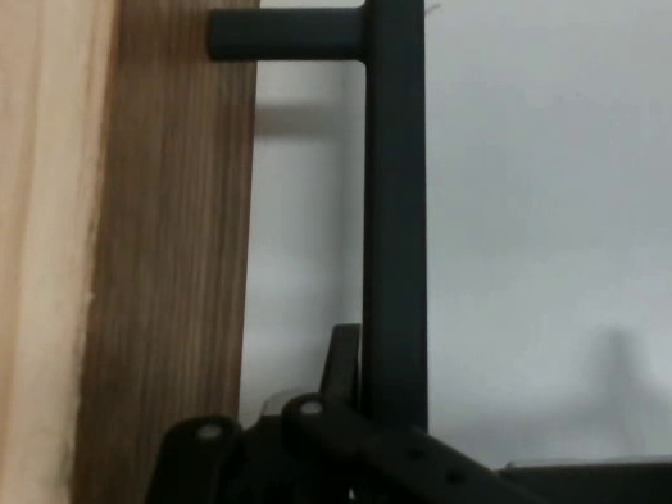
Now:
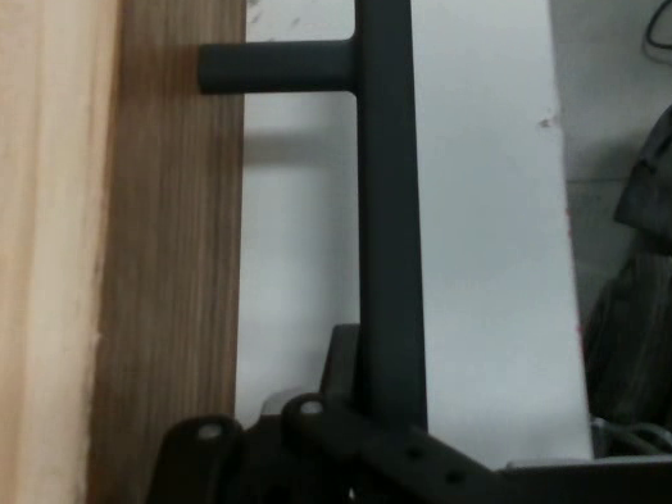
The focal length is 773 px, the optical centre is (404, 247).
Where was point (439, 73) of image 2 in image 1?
[610, 42]
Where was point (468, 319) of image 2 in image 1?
[649, 298]
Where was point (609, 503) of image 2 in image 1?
on the gripper
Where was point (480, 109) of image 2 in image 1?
[655, 80]
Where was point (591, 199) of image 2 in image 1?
hidden
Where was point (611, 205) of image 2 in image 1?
out of view
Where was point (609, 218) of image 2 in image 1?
out of view
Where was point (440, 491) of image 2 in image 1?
on the gripper
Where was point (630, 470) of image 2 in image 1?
on the gripper
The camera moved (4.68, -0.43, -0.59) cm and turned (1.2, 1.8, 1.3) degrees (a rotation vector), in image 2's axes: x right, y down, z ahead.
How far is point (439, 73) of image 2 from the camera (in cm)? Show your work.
Match in image 1: (610, 42)
Lens distortion: small
Corrected for the turn = (610, 42) rotated by (-1.2, -1.8, -1.3) degrees = (579, 56)
Disparity in x = 579 - 439 = 140 px
Pixels from centre = 579 - 404 = 175 px
Depth = (focal length * move right - pixels from centre * move ahead) / disparity = (773 * 4.68 - 175 * (-0.59)) / 140 = (3617.64 - (-103.25)) / 140 = 3720.89 / 140 = 26.6 cm
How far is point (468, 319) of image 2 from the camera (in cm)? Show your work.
Match in image 1: (649, 298)
Lens distortion: small
Corrected for the turn = (649, 298) rotated by (-1.2, -1.8, -1.3) degrees = (624, 308)
Disparity in x = 624 - 468 = 156 px
Pixels from centre = 624 - 404 = 220 px
Depth = (focal length * move right - pixels from centre * move ahead) / disparity = (773 * 4.68 - 220 * (-0.59)) / 156 = (3617.64 - (-129.8)) / 156 = 3747.44 / 156 = 24.0 cm
